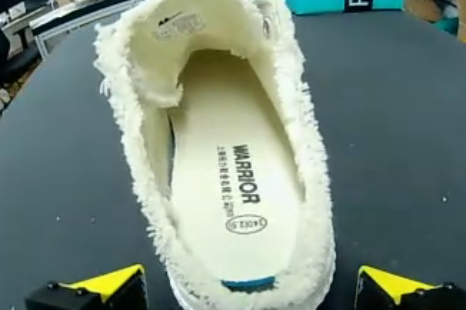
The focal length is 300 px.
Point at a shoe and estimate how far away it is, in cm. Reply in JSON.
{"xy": [260, 147], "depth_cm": 15.9}
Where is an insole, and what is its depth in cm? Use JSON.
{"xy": [235, 187], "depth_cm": 14.3}
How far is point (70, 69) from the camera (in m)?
0.394
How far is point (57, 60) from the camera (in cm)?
44.7
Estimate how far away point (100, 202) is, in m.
0.184
